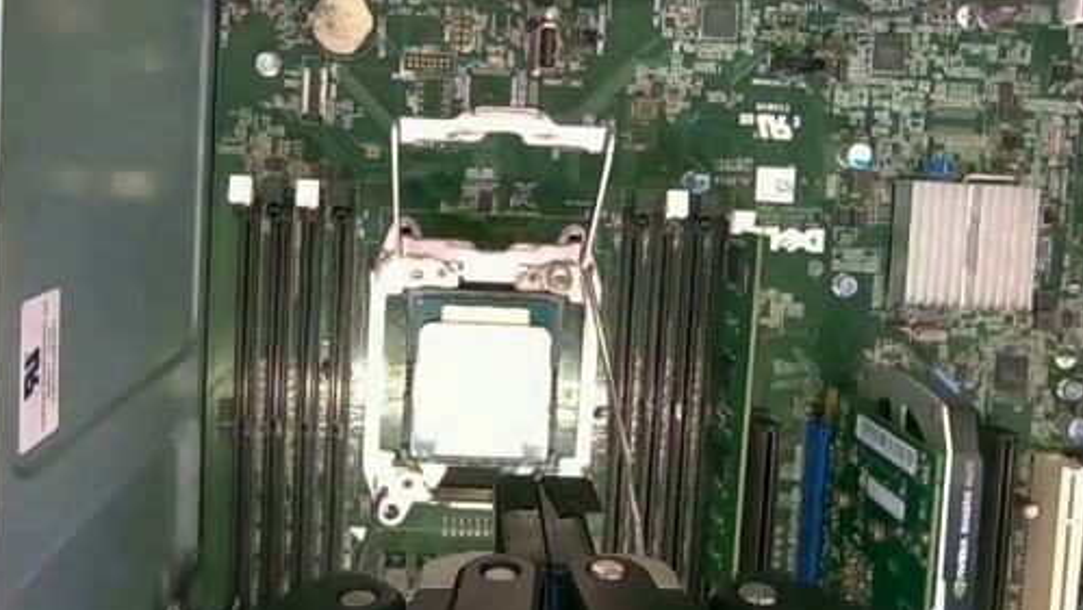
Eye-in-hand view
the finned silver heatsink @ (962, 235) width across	4.8 centimeters.
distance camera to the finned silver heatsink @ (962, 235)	28.3 centimeters.
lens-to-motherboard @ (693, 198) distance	27.5 centimeters.
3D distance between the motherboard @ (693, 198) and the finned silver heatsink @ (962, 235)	9.3 centimeters.
